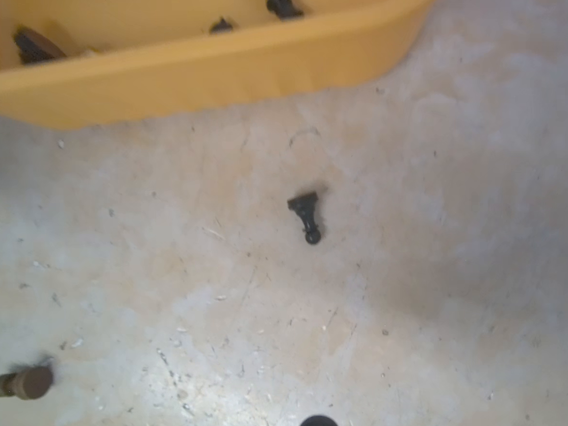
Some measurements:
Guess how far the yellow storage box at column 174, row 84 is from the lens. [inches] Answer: 5.4 inches
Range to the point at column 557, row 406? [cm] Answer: 13.7 centimetres
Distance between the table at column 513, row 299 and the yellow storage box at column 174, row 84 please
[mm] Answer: 177 millimetres
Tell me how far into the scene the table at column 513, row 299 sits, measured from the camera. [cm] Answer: 14.5 centimetres
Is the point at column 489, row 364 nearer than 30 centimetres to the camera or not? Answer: yes
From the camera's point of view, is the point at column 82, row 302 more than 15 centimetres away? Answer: yes
